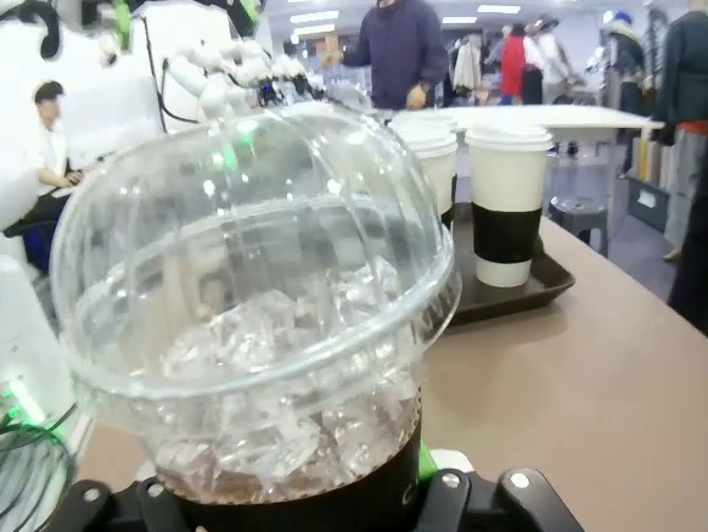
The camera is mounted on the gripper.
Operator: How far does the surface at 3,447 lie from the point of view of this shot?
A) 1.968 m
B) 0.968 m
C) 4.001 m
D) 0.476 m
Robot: D) 0.476 m
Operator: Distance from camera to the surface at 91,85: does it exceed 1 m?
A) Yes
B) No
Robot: A) Yes
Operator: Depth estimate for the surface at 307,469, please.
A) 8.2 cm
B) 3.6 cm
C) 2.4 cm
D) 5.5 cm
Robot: A) 8.2 cm
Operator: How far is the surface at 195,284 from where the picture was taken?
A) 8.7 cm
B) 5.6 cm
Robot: A) 8.7 cm
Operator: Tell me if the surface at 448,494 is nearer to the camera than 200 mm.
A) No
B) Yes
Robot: B) Yes
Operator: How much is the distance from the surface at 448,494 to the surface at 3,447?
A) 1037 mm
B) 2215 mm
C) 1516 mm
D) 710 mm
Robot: D) 710 mm
